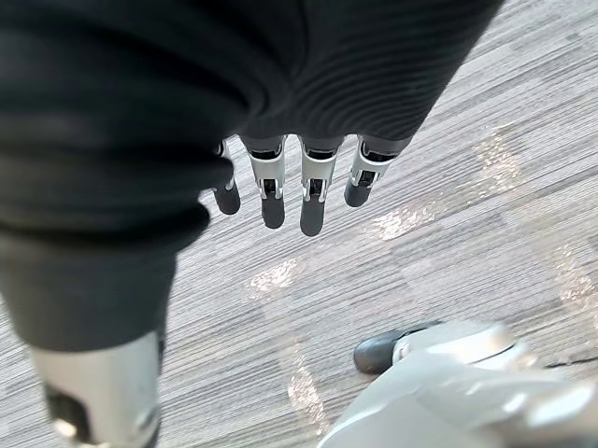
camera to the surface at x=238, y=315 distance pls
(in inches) 25.3 inches
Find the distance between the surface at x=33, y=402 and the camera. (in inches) 31.9 inches
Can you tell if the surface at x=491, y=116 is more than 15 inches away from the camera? yes
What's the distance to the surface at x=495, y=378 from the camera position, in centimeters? 20.8 centimeters
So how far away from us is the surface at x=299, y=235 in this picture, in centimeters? 63.6 centimeters
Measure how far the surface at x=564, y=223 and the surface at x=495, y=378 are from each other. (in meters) 0.452 meters
